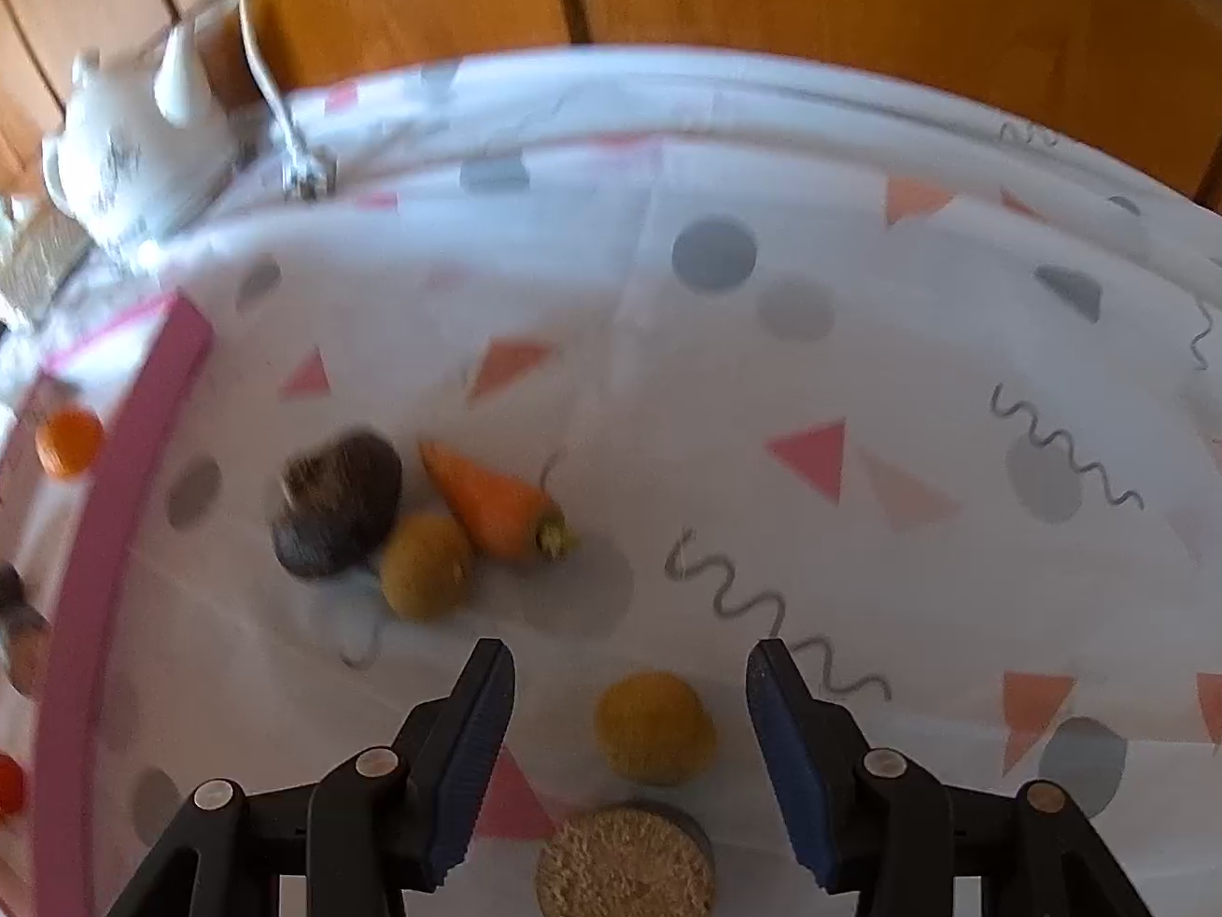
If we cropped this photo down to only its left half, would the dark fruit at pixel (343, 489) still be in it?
yes
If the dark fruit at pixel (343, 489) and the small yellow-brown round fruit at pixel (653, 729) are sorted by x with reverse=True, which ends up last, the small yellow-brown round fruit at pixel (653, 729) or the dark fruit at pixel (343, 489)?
the dark fruit
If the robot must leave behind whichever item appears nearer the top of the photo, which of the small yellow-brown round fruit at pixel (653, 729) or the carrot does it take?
the small yellow-brown round fruit
